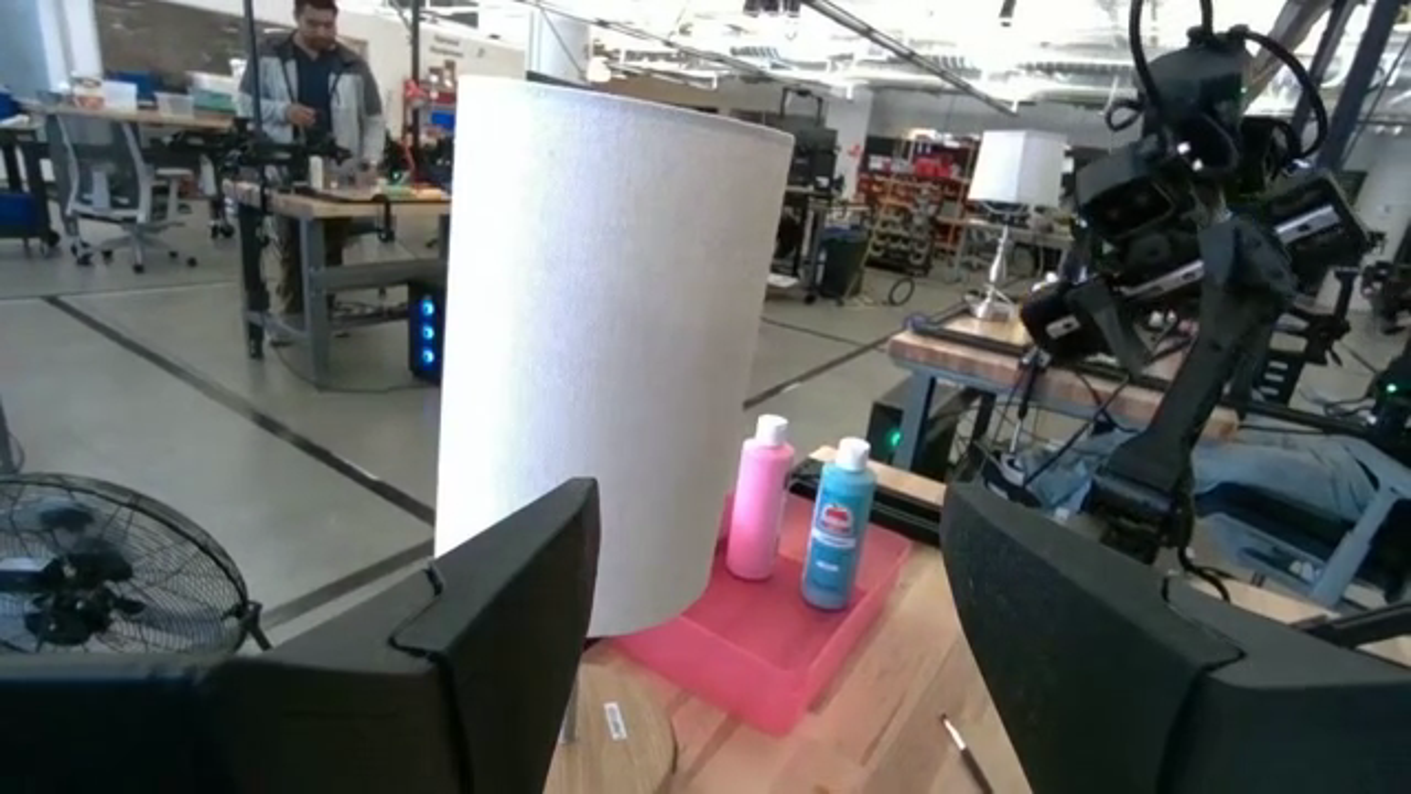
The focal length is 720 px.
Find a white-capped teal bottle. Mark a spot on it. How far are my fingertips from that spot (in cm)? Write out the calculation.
Where the fingertips would meet: at (776, 528), depth ≈ 11.0 cm
White-capped teal bottle: at (849, 481), depth ≈ 64.2 cm
Forward = object depth - fingertip depth = 64.2 - 11.0 = 53.2 cm
Right of the fingertips ≈ 11.6 cm
Down from the fingertips ≈ 5.2 cm
Distance = √(forward² + right² + down²) = √(53.2² + 11.6² + 5.2²) = 54.7 cm
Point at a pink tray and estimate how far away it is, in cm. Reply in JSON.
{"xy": [741, 620], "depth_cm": 65.6}
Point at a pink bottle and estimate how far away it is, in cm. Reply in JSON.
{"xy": [766, 455], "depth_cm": 67.7}
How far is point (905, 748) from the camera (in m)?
0.531
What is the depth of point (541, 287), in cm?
29.5
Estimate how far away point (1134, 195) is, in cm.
45.3
